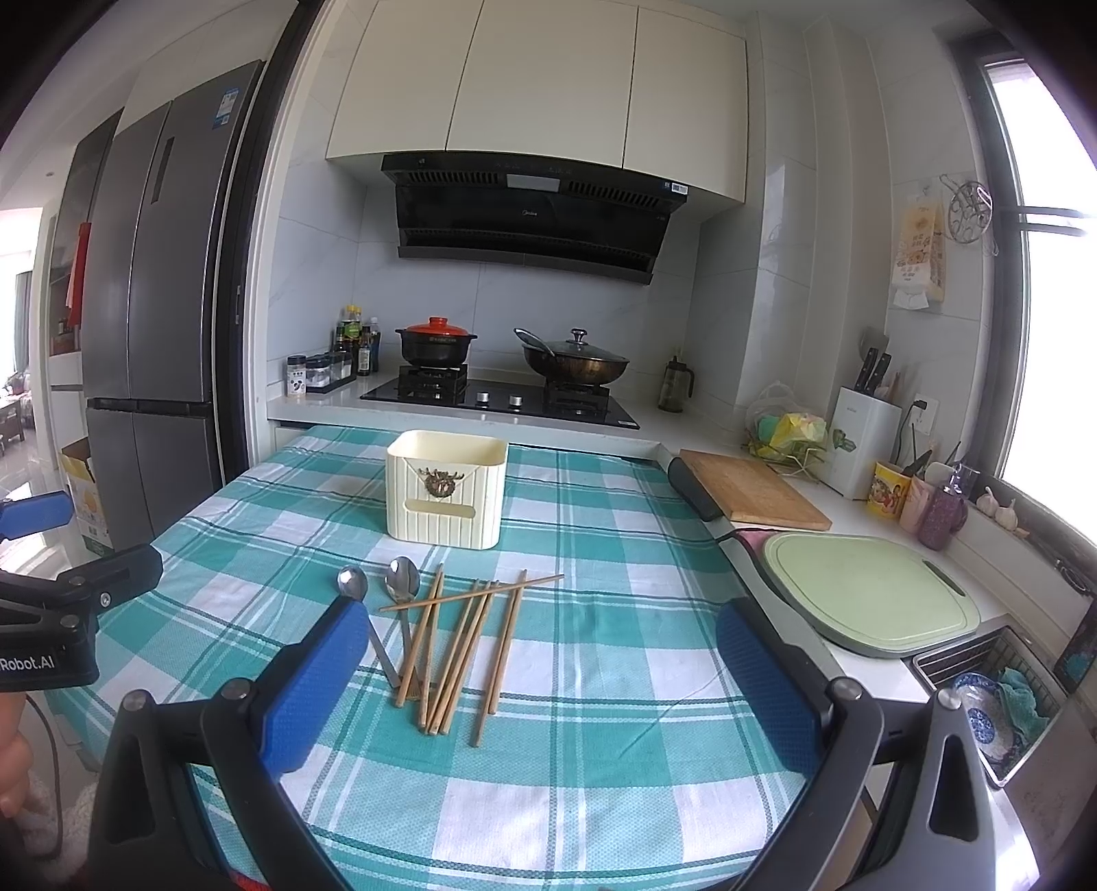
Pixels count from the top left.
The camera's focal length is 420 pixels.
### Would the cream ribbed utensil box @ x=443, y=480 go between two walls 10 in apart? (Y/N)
Y

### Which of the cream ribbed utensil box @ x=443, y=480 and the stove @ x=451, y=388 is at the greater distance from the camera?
the stove

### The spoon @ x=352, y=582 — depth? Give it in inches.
17.2 in

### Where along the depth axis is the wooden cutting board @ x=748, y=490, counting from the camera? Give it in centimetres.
70.8 cm

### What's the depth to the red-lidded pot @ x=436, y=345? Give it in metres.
1.148 m

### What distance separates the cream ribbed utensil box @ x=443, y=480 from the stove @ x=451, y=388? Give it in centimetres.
72.1 cm

